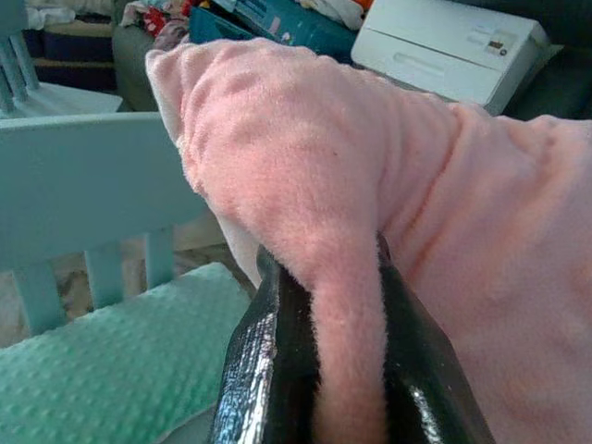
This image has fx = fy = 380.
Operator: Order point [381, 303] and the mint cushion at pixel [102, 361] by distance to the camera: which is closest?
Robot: point [381, 303]
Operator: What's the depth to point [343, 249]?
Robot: 6.1 cm
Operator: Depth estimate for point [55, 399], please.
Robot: 40.9 cm
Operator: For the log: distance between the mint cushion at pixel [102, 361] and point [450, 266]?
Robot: 48.0 cm
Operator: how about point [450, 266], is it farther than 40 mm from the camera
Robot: yes
